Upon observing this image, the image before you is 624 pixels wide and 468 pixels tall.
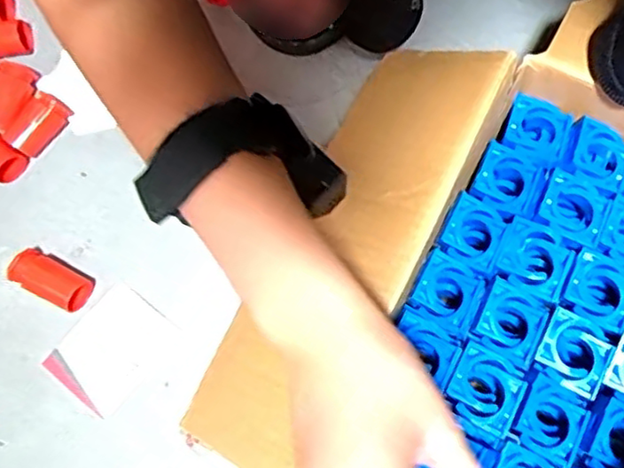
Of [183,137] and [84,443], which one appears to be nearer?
[183,137]

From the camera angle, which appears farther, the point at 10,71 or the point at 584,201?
the point at 10,71

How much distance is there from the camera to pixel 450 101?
1.177 feet

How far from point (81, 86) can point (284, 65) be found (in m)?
0.144

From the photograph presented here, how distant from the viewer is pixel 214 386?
366 mm

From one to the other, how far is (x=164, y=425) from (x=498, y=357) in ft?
0.699

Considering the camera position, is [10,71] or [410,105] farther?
[10,71]

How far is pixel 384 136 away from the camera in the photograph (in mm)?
379

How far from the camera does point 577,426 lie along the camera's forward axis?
1.061ft

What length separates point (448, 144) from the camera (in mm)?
345

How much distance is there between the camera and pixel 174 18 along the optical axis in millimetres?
282

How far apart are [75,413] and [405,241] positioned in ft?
0.783

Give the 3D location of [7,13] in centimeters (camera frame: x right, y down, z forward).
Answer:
(-21.1, -15.6, 48.1)

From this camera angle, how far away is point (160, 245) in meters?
0.440

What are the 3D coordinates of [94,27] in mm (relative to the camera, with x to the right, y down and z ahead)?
(-87, -85, 274)

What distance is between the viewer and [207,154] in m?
0.282

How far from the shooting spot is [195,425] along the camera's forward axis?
359 millimetres

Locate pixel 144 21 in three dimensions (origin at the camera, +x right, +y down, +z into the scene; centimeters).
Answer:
(-6.7, -8.7, 27.2)

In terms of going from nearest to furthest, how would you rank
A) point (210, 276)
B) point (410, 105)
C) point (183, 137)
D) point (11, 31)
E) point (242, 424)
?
point (183, 137) < point (242, 424) < point (410, 105) < point (210, 276) < point (11, 31)

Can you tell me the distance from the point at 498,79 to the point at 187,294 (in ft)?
0.792

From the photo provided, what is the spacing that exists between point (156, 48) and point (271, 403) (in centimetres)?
17.9

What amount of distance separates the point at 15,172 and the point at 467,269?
31.6 centimetres

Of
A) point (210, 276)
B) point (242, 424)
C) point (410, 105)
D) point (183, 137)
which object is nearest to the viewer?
point (183, 137)
